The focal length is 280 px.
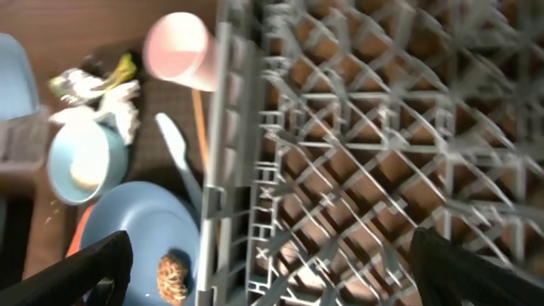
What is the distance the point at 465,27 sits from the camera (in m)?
0.27

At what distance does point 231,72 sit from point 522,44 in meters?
0.27

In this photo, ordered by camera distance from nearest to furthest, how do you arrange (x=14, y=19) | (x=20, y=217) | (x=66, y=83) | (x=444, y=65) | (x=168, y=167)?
(x=444, y=65) → (x=168, y=167) → (x=66, y=83) → (x=20, y=217) → (x=14, y=19)

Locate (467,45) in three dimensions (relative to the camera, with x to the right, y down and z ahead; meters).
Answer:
(0.193, -0.104, 0.267)

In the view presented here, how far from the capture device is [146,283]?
384mm

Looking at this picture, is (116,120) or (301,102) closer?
(301,102)

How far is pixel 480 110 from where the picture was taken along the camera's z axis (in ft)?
0.87

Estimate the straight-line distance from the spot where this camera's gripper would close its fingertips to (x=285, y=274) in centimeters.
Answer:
24.8

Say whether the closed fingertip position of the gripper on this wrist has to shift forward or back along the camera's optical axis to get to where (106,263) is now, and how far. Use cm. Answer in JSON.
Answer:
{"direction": "back", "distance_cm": 1.7}

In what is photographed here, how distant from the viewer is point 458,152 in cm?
26.2

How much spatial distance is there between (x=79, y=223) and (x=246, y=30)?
0.40 metres

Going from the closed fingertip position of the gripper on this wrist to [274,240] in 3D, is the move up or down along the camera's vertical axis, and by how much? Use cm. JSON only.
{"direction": "down", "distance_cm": 5.6}

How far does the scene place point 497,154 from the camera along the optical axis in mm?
253

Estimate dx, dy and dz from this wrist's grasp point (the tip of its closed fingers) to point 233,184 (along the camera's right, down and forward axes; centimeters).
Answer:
(-3.8, -0.1, 19.6)

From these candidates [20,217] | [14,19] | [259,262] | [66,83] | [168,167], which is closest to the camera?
[259,262]

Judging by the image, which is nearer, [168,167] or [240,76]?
[240,76]

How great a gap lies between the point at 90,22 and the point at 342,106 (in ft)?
1.51

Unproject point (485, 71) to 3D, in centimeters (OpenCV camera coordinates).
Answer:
(20.6, -7.6, 26.0)

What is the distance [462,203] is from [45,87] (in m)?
0.66

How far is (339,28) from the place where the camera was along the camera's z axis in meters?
0.31

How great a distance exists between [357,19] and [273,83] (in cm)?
11.8

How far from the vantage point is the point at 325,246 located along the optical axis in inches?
11.58

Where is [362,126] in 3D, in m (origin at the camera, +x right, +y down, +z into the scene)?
(0.100, -0.027, 0.298)

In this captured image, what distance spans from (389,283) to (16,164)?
1.854 ft

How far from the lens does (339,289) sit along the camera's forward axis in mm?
297

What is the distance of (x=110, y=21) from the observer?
45.6 centimetres

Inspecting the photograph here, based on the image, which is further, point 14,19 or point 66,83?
point 14,19
